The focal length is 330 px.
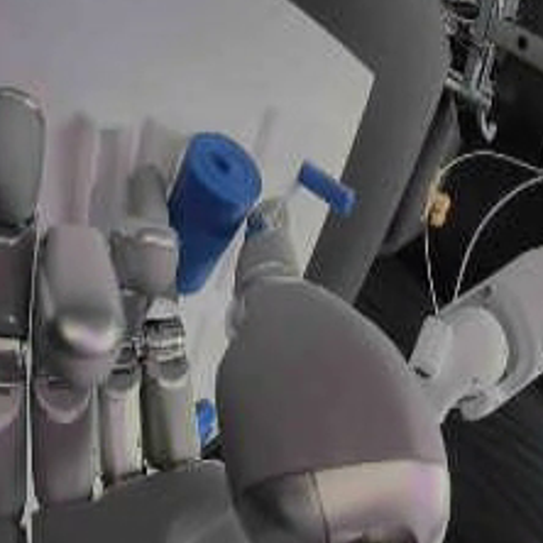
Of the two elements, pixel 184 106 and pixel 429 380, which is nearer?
pixel 184 106

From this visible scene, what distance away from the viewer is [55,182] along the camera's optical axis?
4.12 inches

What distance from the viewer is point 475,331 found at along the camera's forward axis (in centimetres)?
32.2

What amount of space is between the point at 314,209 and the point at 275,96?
5.19 inches

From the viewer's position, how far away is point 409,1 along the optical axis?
0.997 ft

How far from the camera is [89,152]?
11.2 centimetres

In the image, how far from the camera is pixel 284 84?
0.192m

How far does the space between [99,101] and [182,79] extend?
40mm

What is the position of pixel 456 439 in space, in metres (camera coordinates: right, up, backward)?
(0.966, -0.659, -1.501)

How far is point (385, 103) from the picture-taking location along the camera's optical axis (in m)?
0.364

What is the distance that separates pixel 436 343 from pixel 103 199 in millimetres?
331

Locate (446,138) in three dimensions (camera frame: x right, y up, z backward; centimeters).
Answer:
(82.1, 47.8, -140.0)

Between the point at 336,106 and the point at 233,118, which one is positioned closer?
the point at 233,118

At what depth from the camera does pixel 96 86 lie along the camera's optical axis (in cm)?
10.2

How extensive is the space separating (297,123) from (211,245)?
4.55 inches

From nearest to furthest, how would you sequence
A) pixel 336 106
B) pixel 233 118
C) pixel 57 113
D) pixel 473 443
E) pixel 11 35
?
pixel 11 35
pixel 57 113
pixel 233 118
pixel 336 106
pixel 473 443

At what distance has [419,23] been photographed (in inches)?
13.94
